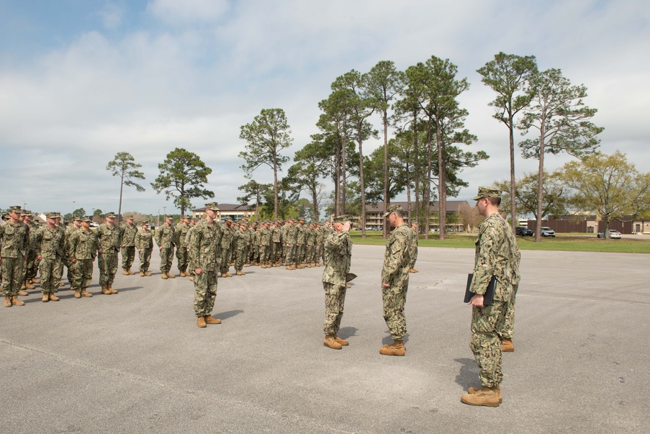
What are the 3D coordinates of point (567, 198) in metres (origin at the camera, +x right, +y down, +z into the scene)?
(29.47, -2.27, 50.70)

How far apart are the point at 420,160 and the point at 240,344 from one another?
4870 cm

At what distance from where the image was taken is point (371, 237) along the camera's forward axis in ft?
164

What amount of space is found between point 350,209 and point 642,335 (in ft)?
221

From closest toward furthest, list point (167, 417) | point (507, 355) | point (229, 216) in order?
point (167, 417) → point (507, 355) → point (229, 216)

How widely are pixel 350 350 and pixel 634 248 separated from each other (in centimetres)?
3216

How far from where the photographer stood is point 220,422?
3558 mm

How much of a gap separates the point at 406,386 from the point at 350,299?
5033 mm

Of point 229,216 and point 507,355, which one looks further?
point 229,216

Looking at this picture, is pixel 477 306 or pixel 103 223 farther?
pixel 103 223

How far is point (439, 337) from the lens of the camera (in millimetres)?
6402

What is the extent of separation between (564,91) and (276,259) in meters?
36.6

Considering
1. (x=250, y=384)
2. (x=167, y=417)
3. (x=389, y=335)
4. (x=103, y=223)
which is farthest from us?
(x=103, y=223)

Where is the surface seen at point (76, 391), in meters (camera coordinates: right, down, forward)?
(-2.61, 1.83, 4.19)

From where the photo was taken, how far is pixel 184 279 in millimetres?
12914

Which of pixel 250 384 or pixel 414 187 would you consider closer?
pixel 250 384

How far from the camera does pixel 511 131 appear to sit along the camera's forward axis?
42.1 m

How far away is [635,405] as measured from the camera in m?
4.06

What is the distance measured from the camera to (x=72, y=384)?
4.35 meters

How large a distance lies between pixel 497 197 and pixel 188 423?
377 centimetres

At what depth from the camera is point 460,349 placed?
5812mm

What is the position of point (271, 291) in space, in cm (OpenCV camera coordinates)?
(-143, 196, 1074)

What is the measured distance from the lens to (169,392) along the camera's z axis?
13.7 ft
